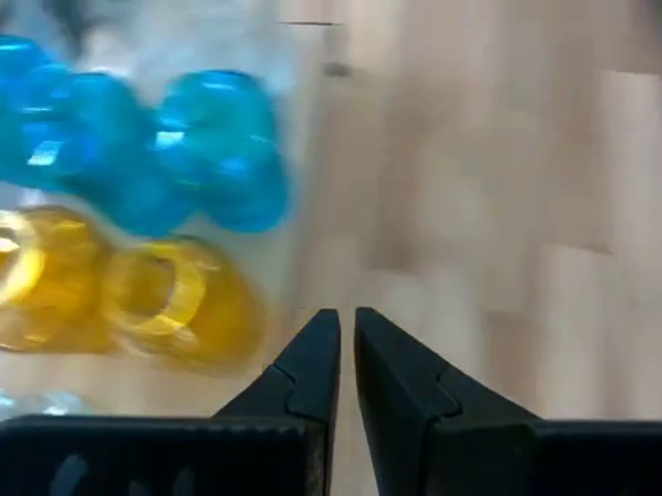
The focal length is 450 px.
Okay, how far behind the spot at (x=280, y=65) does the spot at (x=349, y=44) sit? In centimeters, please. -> The spot at (x=349, y=44) is farther by 5.5cm.
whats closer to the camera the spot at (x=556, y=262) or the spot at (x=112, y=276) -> The spot at (x=112, y=276).
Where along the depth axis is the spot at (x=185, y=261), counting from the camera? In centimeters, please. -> Its depth is about 19.0cm.
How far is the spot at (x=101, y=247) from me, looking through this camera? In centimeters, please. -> It's about 20.6cm away.
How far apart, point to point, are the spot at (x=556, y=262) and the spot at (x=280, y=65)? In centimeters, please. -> Close to 22.9cm.
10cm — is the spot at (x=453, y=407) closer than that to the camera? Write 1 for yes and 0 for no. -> 1
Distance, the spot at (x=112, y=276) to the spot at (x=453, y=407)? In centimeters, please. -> I get 17.5cm.
